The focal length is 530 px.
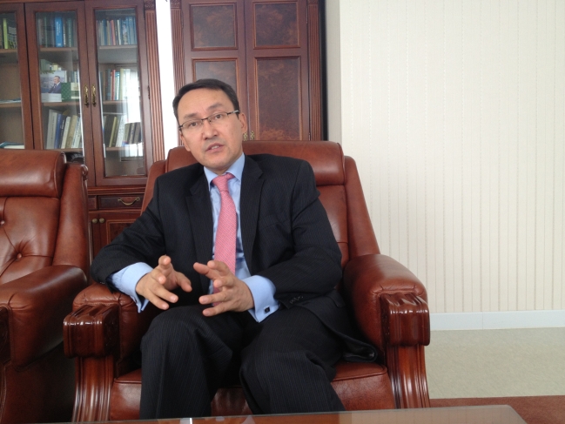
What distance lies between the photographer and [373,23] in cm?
268

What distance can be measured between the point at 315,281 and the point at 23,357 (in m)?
0.78

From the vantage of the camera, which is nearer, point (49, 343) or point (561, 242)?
point (49, 343)

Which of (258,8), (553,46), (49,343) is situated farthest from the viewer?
(258,8)

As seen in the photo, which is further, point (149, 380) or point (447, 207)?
point (447, 207)

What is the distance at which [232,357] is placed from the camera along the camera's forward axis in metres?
1.27

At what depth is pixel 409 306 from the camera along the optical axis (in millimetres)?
1211

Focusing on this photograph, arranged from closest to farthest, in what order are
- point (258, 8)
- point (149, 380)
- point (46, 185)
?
point (149, 380), point (46, 185), point (258, 8)

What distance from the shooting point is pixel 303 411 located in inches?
43.3

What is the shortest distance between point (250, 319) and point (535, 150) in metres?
1.99

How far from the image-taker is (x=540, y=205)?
2739 millimetres

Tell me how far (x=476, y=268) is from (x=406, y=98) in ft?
3.09

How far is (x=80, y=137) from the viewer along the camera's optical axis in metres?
3.52

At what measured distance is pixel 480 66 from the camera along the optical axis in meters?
2.68

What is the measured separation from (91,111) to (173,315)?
2.61m

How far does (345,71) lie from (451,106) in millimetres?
561

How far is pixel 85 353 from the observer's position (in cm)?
122

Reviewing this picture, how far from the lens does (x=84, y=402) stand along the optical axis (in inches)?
49.8

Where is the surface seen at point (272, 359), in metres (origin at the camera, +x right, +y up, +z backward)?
(-0.02, -0.32, -1.15)

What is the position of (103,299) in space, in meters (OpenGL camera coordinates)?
(-0.45, -0.22, -1.33)

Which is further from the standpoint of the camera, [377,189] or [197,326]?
[377,189]

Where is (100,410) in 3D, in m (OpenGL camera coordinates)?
(-0.43, -0.47, -1.26)

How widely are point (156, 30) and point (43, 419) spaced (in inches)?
101
